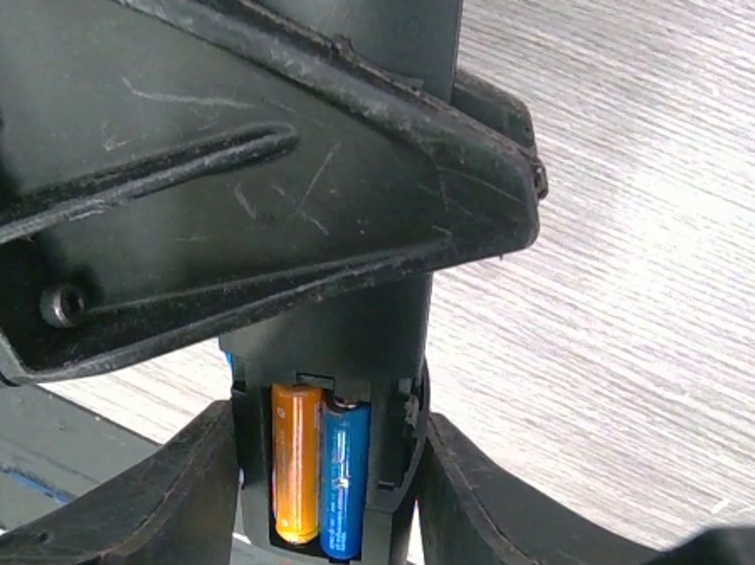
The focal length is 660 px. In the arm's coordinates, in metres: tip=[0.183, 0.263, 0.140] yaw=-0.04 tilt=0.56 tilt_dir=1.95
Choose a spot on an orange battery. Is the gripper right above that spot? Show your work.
Orange battery: at (291, 463)
Going straight down, the gripper lands at: (328, 422)
Offset right in the image ~ -0.002 m
Offset up in the image ~ -0.001 m
Image right, in the arm's axes = (cos(yaw), sin(yaw)) = (cos(-0.04), sin(-0.04)) = (0.999, -0.040)
Image up, in the arm's axes = (-sin(yaw), cos(yaw)) = (0.040, 0.999)
Move = offset right * image right + offset up * image up = -0.002 * (0.999, -0.040) + (-0.001) * (0.040, 0.999) = (-0.002, -0.001) m
Goal = tip + move = (0.183, 0.263) + (-0.002, -0.001) = (0.181, 0.262) m
Distance to move = sqrt((-0.002)**2 + (-0.001)**2) = 0.002 m
Lined up (within 0.02 m)? 0.002 < 0.02, so yes
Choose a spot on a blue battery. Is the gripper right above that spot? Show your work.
Blue battery: at (342, 469)
Going straight down, the gripper lands at: (328, 422)
Offset right in the image ~ 0.008 m
Offset up in the image ~ -0.002 m
Image right, in the arm's axes = (cos(yaw), sin(yaw)) = (cos(-0.04), sin(-0.04)) = (0.999, -0.040)
Image up, in the arm's axes = (-sin(yaw), cos(yaw)) = (0.040, 0.999)
Move = offset right * image right + offset up * image up = 0.008 * (0.999, -0.040) + (-0.002) * (0.040, 0.999) = (0.008, -0.002) m
Goal = tip + move = (0.183, 0.263) + (0.008, -0.002) = (0.191, 0.261) m
Distance to move = sqrt(0.008**2 + (-0.002)**2) = 0.008 m
Lined up (within 0.02 m)? 0.008 < 0.02, so yes
